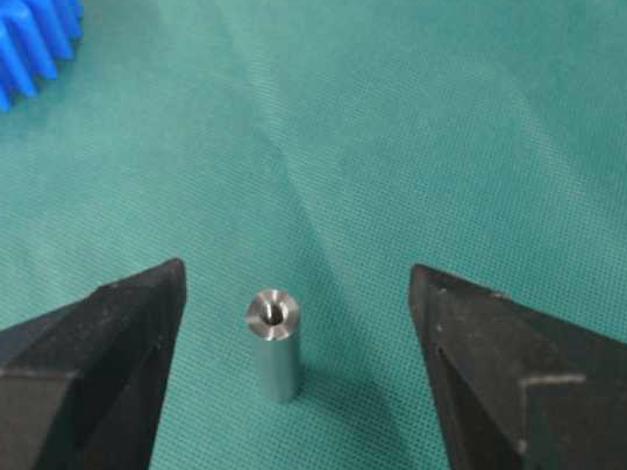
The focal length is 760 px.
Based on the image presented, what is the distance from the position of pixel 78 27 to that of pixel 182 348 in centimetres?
12.2

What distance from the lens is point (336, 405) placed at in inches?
7.88

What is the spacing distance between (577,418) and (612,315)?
13.6cm

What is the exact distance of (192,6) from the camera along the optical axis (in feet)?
0.89

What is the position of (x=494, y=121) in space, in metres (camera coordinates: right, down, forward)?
(0.058, -0.037, 0.246)

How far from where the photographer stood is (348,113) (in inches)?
9.75

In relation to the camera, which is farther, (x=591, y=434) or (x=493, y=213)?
(x=493, y=213)

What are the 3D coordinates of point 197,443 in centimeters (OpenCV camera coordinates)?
(-3.0, 5.4, 19.5)

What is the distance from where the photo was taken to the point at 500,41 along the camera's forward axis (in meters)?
0.26

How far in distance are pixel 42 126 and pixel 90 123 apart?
0.01 metres

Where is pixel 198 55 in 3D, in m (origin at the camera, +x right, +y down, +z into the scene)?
(-0.039, -0.061, 0.259)

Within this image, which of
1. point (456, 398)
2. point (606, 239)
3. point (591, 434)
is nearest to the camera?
point (591, 434)

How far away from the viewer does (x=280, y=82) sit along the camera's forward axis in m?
0.25

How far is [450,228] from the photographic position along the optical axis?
8.92 inches

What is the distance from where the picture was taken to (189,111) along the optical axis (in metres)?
0.25

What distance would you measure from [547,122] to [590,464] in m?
0.18

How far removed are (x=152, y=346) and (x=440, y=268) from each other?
11.1cm

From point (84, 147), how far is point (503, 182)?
13.2 centimetres

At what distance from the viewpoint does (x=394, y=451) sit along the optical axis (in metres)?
0.19

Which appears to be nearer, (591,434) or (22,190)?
(591,434)

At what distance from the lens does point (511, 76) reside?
25.5 centimetres

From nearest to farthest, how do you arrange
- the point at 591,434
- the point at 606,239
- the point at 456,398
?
the point at 591,434 < the point at 456,398 < the point at 606,239
